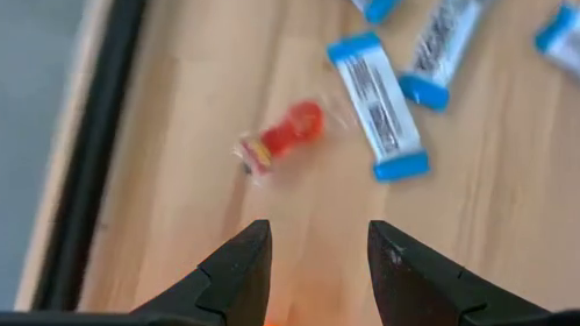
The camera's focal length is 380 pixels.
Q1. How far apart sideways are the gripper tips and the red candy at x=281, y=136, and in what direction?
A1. 1.5 cm to the left

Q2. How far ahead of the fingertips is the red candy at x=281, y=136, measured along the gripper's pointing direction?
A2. 13.7 cm

